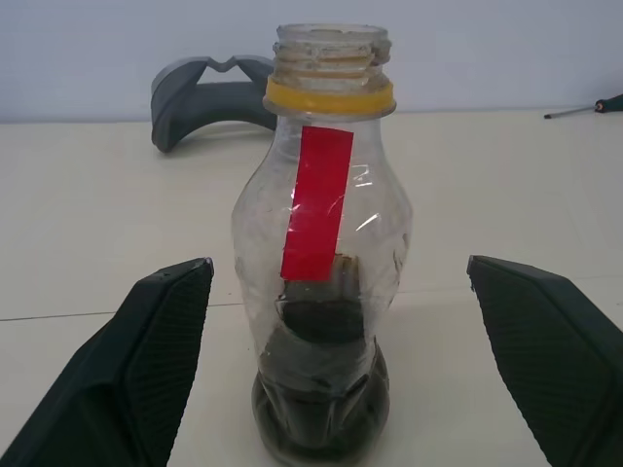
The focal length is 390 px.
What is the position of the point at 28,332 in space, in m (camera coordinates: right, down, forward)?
(-0.162, 0.056, 0.218)

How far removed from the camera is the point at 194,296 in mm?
88

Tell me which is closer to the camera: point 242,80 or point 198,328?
point 198,328

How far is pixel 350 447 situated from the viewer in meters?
0.151

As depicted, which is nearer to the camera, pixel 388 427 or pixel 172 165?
pixel 388 427

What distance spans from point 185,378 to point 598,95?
0.697 metres

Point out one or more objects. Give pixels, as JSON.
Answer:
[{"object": "small clear plastic bottle", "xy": [326, 291]}]

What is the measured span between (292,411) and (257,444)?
0.041 m

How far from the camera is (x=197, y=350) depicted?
0.291 ft

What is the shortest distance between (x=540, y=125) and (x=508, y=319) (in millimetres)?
529

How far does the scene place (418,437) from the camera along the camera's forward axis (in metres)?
0.164

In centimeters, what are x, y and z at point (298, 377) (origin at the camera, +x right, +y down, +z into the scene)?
(-0.4, 4.8, 12.9)

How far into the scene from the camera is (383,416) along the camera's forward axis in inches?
6.37

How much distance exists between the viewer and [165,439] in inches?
2.77

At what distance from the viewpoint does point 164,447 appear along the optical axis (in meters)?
0.070

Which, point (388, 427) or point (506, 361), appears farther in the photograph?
point (388, 427)

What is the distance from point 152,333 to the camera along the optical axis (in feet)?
0.216
